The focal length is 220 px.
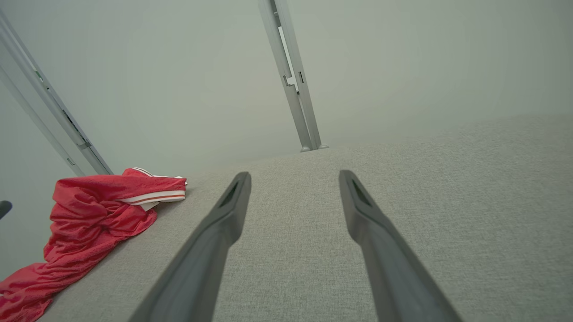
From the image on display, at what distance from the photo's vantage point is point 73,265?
325 millimetres

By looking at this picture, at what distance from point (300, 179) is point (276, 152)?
1.557ft

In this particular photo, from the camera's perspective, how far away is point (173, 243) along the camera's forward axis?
1.088 feet

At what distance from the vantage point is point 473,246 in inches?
7.80

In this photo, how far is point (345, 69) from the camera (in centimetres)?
65.0

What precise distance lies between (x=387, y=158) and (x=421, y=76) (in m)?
0.42

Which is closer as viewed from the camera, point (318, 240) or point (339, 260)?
point (339, 260)

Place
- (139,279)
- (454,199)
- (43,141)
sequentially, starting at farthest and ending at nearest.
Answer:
(43,141) > (139,279) > (454,199)

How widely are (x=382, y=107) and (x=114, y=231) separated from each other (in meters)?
0.73

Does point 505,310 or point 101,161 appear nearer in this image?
point 505,310

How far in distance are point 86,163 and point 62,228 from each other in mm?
914

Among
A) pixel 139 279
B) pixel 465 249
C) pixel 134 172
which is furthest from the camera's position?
pixel 134 172

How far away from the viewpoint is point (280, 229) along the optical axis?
0.946 feet

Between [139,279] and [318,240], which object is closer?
[318,240]

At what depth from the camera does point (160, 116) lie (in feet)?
2.85

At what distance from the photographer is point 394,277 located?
0.06 metres

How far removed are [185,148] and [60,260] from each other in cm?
64.1

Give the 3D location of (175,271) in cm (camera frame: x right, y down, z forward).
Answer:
(-3.0, 3.0, 6.0)

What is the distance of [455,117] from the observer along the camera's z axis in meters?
0.66

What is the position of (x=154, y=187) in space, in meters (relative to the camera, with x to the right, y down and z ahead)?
(-0.243, 0.047, 0.406)

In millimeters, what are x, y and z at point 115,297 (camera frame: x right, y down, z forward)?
(-223, 178, 280)

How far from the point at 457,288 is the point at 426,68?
62.1 cm

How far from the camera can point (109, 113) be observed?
0.91 metres
